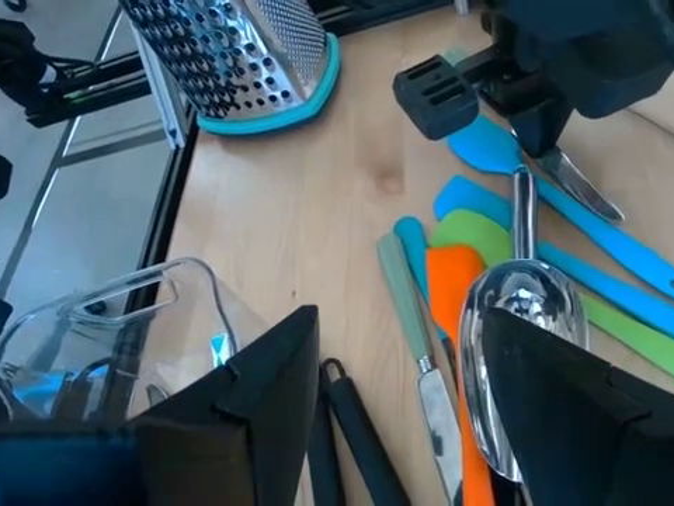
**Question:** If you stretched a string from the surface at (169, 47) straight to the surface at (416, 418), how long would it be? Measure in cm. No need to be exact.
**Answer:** Measured in 3D, the distance from the surface at (169, 47) to the surface at (416, 418) is 35cm.

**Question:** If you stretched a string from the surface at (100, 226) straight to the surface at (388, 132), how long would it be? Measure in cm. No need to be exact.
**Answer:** Measured in 3D, the distance from the surface at (100, 226) to the surface at (388, 132) is 181cm.

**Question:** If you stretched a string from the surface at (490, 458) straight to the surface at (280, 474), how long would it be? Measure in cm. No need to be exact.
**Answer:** Measured in 3D, the distance from the surface at (490, 458) to the surface at (280, 474) is 19cm.

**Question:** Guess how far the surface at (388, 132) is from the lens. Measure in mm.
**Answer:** From the lens, the surface at (388, 132) is about 400mm away.

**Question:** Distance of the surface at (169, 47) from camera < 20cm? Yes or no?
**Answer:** No.

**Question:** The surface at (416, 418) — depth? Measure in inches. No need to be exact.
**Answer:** The camera sees the surface at (416, 418) at a depth of 11in.

